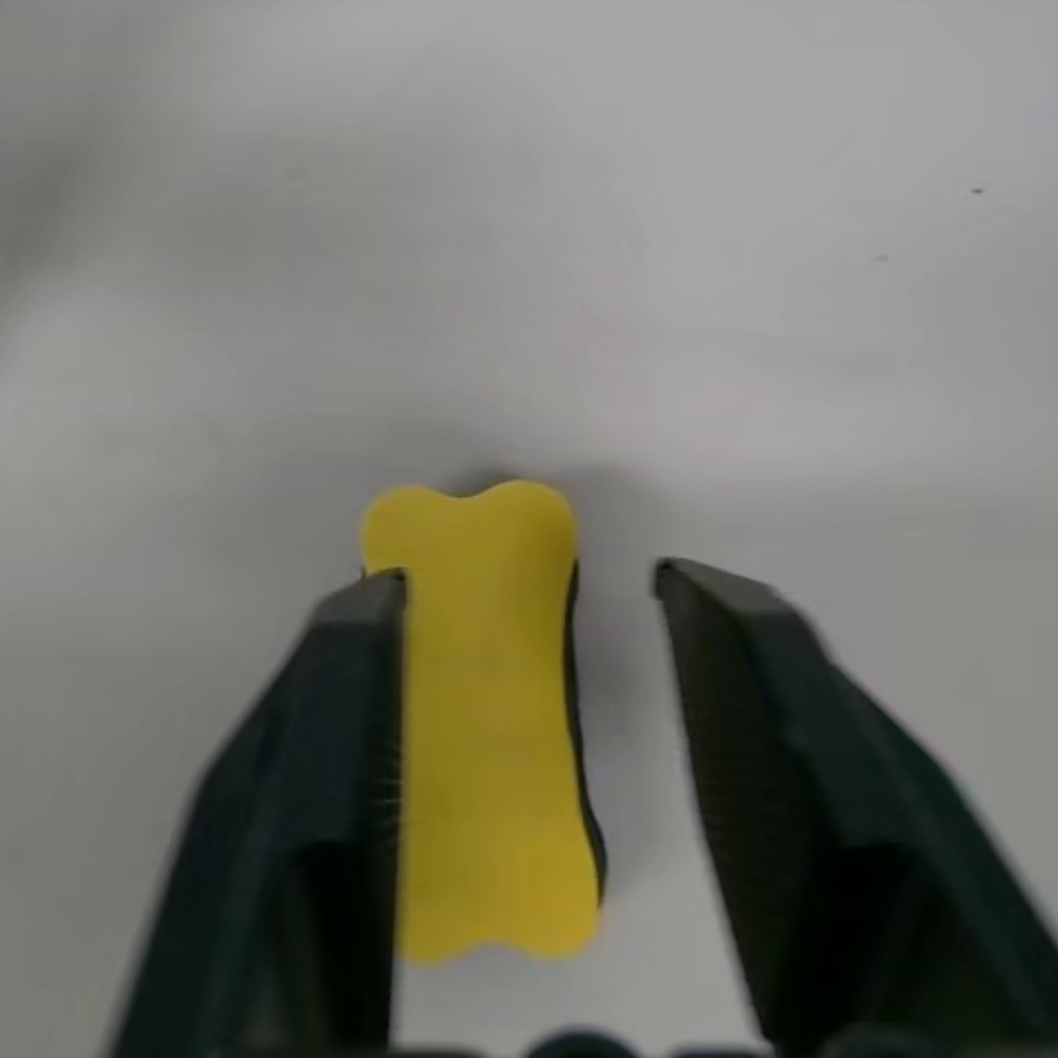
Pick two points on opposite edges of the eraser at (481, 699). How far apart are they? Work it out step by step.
Real span ≈ 5.8 cm
Opposite edges: (466, 496), (500, 945)
Span in the image = sqrt((500 - 466)^2 + (945 - 496)^2) = 450 px
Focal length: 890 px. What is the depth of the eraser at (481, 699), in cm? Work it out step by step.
Depth = focal length * real span / span in the image = 890 * 5.8 / 450 = 11.5 cm
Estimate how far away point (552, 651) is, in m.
0.114
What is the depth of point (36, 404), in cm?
14.9
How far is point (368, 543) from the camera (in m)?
0.117
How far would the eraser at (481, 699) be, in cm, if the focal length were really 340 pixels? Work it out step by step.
Depth = focal length * real span / span in the image = 340 * 5.8 / 450 = 4.4 cm
